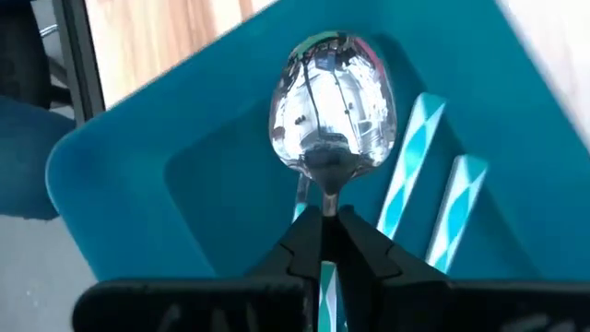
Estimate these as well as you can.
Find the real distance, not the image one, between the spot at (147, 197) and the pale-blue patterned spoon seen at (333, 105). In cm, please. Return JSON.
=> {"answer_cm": 13}
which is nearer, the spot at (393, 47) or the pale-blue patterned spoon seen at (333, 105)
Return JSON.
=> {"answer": "pale-blue patterned spoon seen at (333, 105)"}
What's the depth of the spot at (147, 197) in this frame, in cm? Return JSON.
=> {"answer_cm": 17}
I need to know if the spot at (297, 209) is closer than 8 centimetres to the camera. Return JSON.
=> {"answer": false}
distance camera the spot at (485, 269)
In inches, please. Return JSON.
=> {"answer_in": 6}
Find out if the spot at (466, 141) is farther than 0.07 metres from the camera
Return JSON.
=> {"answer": true}
